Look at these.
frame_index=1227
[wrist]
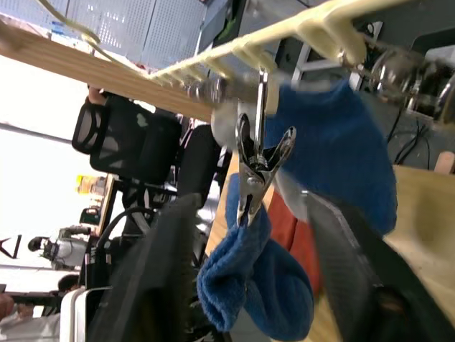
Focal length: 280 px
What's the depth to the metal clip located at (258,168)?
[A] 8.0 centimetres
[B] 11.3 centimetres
B
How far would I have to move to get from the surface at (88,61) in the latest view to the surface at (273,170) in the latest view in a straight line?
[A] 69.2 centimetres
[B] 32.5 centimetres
B
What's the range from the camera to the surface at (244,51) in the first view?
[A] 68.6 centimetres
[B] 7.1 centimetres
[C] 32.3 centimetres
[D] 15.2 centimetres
D
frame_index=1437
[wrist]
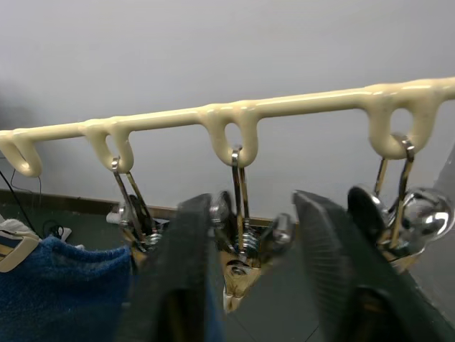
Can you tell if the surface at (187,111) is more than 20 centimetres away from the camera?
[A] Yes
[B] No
B
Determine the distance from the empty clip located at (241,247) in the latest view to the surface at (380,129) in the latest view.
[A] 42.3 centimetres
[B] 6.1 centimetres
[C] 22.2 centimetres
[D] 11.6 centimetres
B
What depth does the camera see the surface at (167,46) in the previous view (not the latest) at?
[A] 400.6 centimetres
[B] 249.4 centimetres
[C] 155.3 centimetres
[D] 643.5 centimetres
C
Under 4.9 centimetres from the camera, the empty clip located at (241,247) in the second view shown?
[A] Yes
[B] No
B
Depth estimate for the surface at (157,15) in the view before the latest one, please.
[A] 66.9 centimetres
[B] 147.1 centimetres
B
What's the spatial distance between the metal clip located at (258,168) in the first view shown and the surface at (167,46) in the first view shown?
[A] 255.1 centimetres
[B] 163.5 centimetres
B
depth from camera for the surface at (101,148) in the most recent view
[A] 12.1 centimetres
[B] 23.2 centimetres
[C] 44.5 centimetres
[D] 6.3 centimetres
A
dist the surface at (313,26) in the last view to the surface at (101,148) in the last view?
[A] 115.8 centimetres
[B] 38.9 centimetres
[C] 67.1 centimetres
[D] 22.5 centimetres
C
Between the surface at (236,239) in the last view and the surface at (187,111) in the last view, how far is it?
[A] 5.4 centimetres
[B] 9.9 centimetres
A
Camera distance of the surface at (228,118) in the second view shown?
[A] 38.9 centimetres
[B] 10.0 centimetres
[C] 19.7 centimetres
B
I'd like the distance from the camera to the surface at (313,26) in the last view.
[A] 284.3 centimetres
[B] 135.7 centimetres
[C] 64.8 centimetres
C
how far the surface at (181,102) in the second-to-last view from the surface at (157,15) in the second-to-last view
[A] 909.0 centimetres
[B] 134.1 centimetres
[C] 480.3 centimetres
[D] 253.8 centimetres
B
